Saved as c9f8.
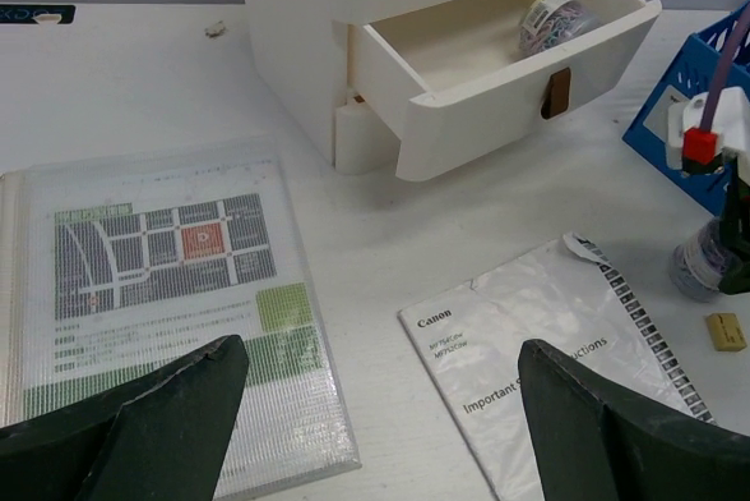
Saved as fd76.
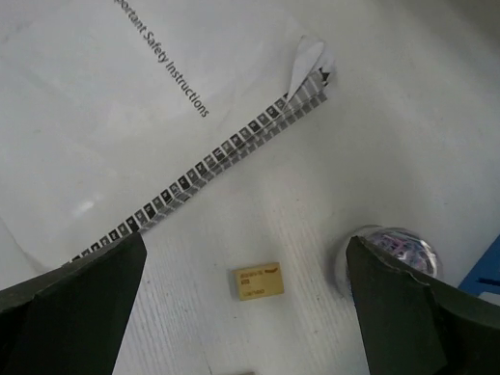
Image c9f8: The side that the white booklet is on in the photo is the right.
